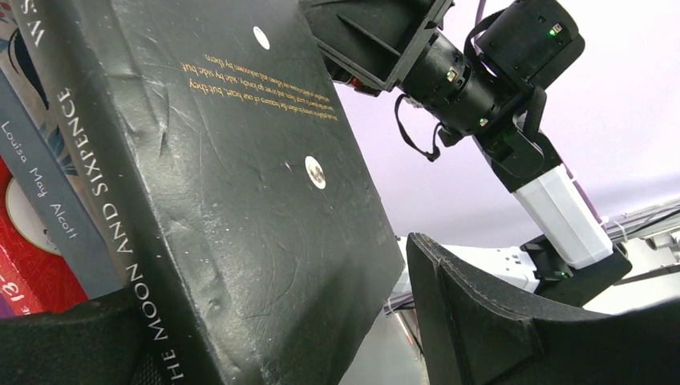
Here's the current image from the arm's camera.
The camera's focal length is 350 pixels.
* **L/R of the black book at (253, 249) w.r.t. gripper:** left
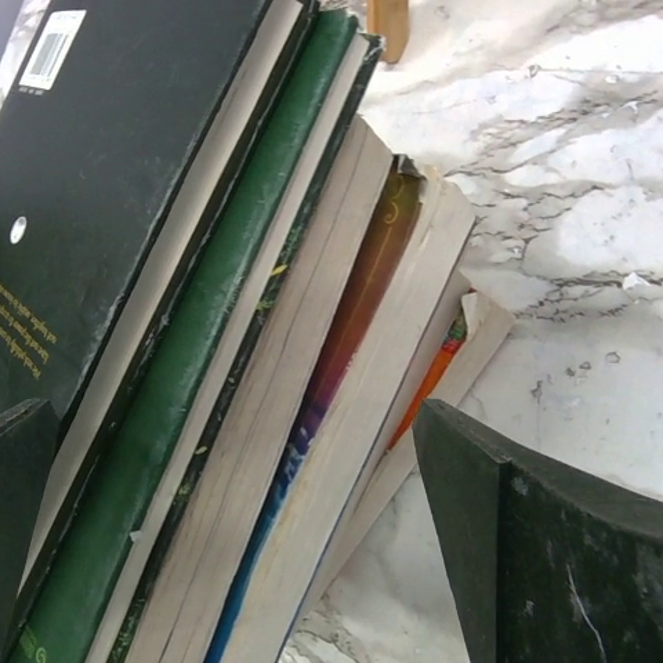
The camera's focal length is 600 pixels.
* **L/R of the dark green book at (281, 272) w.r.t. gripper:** right
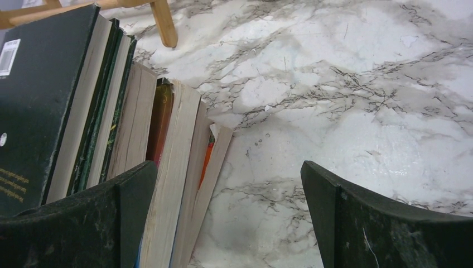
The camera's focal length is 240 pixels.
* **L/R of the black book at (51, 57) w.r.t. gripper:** left
